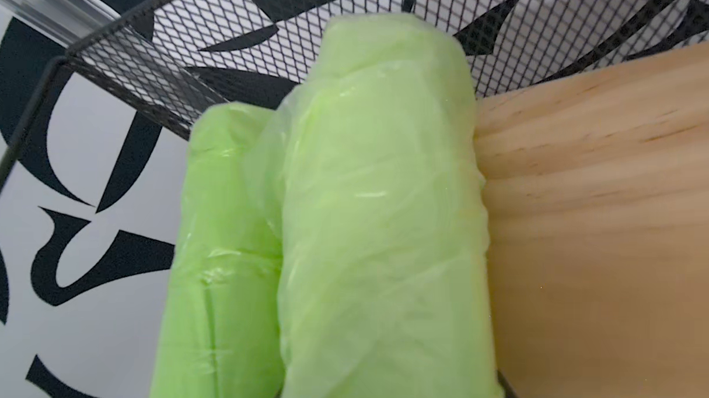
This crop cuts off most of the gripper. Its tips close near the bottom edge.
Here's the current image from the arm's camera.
To point right at the green roll at x=381, y=230, I need to shift 0.1 cm left and 4.2 cm up.
The camera depth at the green roll at x=381, y=230 is 7.9 cm.
